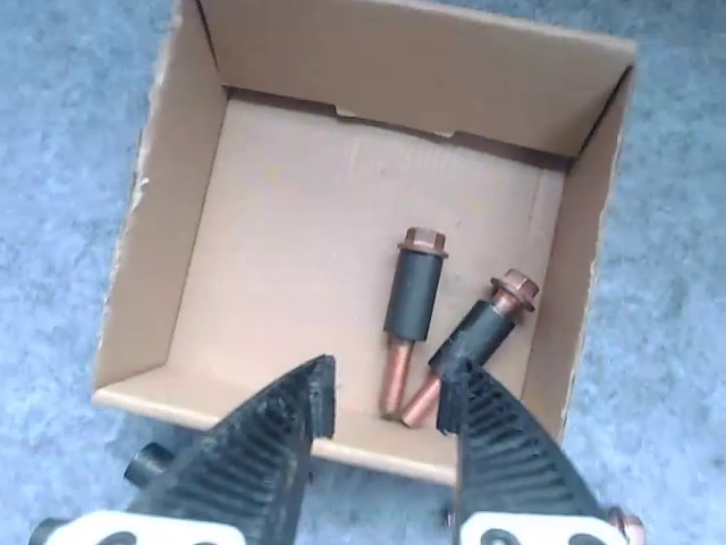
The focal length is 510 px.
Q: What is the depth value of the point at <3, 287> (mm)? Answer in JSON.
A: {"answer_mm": 225}
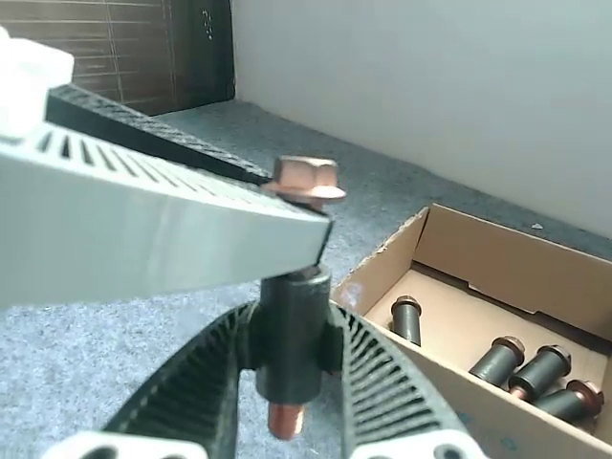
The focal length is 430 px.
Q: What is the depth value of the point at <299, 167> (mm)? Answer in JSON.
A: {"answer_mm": 106}
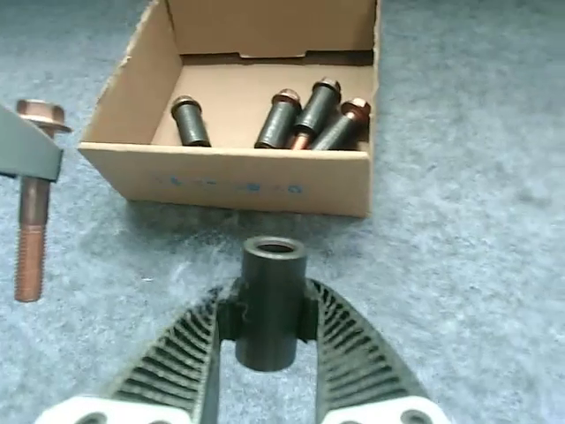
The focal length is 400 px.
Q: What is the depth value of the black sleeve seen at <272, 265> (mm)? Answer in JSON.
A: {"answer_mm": 106}
